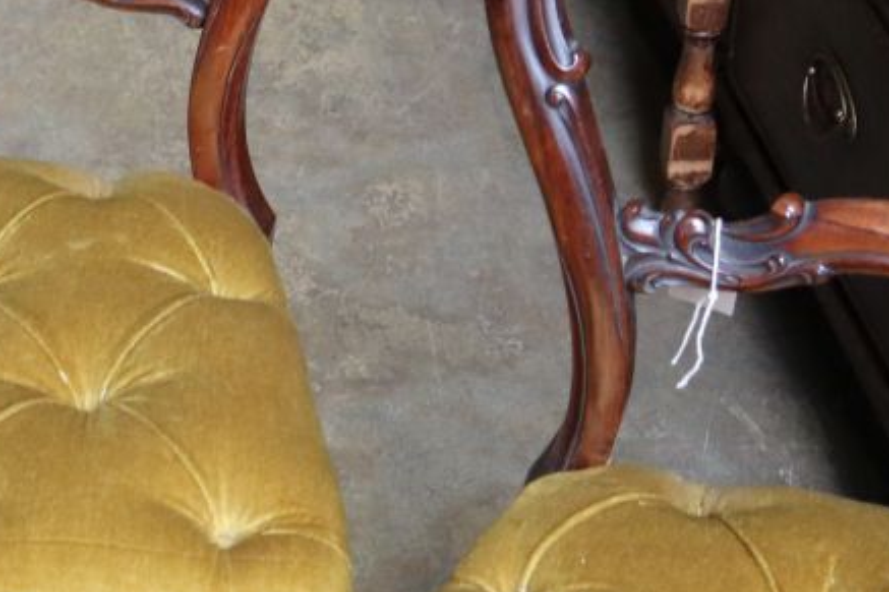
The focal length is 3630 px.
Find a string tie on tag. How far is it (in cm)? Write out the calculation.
Pixel: (700, 314)
Edges: (684, 387), (721, 220)
Size in pixels = √((721 - 684)² + (387 - 220)²) = 171 px
Real size ≈ 8.9 cm
Depth = focal length · real size / size in pixels = 3630 · 8.9 / 171 = 188.9 cm
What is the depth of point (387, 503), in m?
2.464
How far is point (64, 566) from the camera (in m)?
1.756
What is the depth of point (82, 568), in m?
1.756
